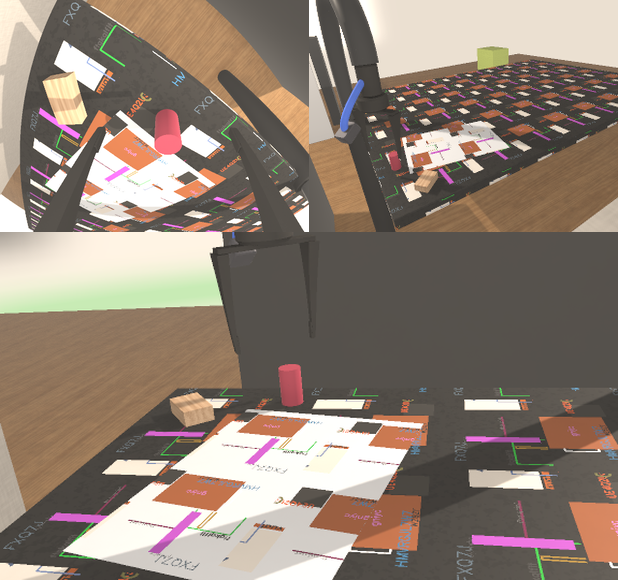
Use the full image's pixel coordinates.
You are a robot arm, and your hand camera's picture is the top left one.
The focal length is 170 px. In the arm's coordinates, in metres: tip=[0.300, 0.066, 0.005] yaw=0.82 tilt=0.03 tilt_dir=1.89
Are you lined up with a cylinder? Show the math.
Cylinder: pixel (167, 132)
Where the gripper would land: (165, 92)
Error right in the picture ≈ 0.001 m
Error up in the picture ≈ -0.020 m
Picture right, in the arm's axes = (cos(yaw), sin(yaw)) = (cos(0.82), sin(0.82)) = (0.682, 0.731)
Picture up, in the arm's axes = (-sin(yaw), cos(yaw)) = (-0.731, 0.682)
Move = error right * picture right + error up * picture up = 0.001 * (0.682, 0.731) + (-0.020) * (-0.731, 0.682) = (0.015, -0.013) m
Goal = tip + move = (0.300, 0.066) + (0.015, -0.013) = (0.315, 0.053) m
Length of the move = sqrt(0.015^2 + (-0.013)^2) = 0.01985 m
Lined up (within 0.02 m)? 0.01985 < 0.02, so yes
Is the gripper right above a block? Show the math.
Block: pixel (65, 98)
Where the gripper would land: (165, 92)
Error right in the picture ≈ -0.107 m
Error up in the picture ≈ 0.003 m
Picture right, in the arm's axes = (cos(yaw), sin(yaw)) = (cos(0.82), sin(0.82)) = (0.682, 0.731)
Picture up, in the arm's axes = (-sin(yaw), cos(yaw)) = (-0.731, 0.682)
Move = error right * picture right + error up * picture up = -0.107 * (0.682, 0.731) + 0.003 * (-0.731, 0.682) = (-0.075, -0.076) m
Goal = tip + move = (0.300, 0.066) + (-0.075, -0.076) = (0.225, -0.010) m
Length of the move = sqrt((-0.075)^2 + (-0.076)^2) = 0.107 m
Lined up (within 0.02 m)? 0.107 >= 0.02, so no
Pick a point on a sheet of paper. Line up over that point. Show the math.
Sheet of paper: pixel (132, 174)
Where the gripper would land: (165, 92)
Error right in the picture ≈ -0.050 m
Error up in the picture ≈ -0.138 m
Picture right, in the arm's axes = (cos(yaw), sin(yaw)) = (cos(0.82), sin(0.82)) = (0.682, 0.731)
Picture up, in the arm's axes = (-sin(yaw), cos(yaw)) = (-0.731, 0.682)
Move = error right * picture right + error up * picture up = -0.050 * (0.682, 0.731) + (-0.138) * (-0.731, 0.682) = (0.067, -0.131) m
Goal = tip + move = (0.300, 0.066) + (0.067, -0.131) = (0.367, -0.065) m
Length of the move = sqrt(0.067^2 + (-0.131)^2) = 0.147 m
Lined up before moving (within 0.02 m)? 0.147 >= 0.02, so no
